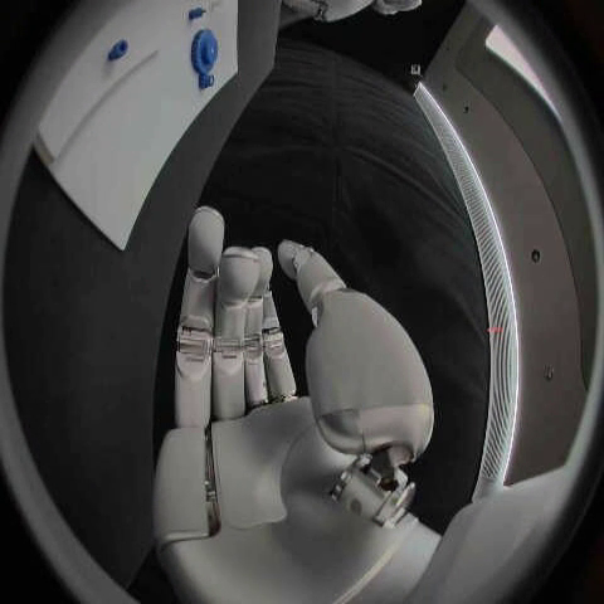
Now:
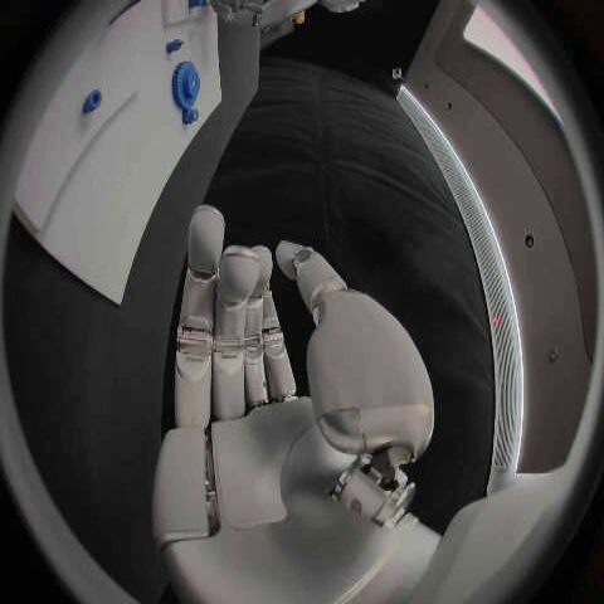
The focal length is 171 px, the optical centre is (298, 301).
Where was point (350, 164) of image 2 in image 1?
[362, 153]
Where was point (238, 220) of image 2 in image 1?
[246, 195]
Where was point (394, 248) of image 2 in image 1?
[400, 242]
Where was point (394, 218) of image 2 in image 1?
[402, 212]
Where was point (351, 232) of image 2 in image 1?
[359, 220]
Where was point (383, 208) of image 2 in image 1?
[392, 200]
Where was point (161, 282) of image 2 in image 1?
[164, 244]
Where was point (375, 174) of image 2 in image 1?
[387, 166]
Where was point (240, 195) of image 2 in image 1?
[249, 172]
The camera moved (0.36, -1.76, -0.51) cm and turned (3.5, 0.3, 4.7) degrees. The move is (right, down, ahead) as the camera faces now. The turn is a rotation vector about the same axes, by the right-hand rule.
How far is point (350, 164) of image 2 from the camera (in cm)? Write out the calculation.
In image 1: (362, 153)
Lens distortion: too large to triangulate
Depth ~ 85.3 cm
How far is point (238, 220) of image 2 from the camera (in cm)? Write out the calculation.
In image 1: (246, 195)
Lens distortion: too large to triangulate
Depth ~ 66.0 cm
